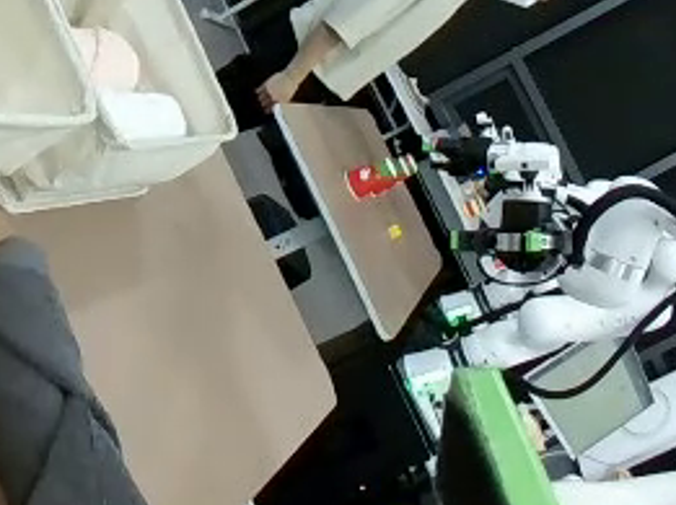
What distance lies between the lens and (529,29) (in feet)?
14.460

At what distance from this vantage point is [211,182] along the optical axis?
3.673 ft

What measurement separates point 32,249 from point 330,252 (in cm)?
164.2

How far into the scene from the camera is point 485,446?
0.129 metres

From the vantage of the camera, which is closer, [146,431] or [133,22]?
[146,431]

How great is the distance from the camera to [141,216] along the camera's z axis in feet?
2.942

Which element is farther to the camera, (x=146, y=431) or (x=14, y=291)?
(x=146, y=431)

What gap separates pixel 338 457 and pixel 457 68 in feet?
9.111

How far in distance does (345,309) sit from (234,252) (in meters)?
1.119

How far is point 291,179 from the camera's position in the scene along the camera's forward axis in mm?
2085

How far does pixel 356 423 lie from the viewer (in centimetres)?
214.8

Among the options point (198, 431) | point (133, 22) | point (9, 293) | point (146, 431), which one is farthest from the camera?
point (133, 22)

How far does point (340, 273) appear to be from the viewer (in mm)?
2185

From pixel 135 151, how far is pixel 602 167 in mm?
4070

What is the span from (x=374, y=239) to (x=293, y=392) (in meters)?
1.272

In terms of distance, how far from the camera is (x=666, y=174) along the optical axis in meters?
4.409

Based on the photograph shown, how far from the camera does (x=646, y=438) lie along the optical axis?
13.964ft

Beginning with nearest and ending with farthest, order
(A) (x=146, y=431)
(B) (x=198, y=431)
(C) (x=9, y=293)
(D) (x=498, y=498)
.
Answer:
(D) (x=498, y=498)
(C) (x=9, y=293)
(A) (x=146, y=431)
(B) (x=198, y=431)

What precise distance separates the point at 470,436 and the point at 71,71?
0.515 meters

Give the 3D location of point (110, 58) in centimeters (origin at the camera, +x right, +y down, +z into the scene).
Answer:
(-20.6, -17.6, 82.5)

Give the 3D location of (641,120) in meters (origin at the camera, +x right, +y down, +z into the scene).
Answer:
(1.479, -0.599, 4.382)

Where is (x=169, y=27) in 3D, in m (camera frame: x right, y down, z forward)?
(-0.163, -0.221, 0.896)

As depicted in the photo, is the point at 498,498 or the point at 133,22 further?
the point at 133,22
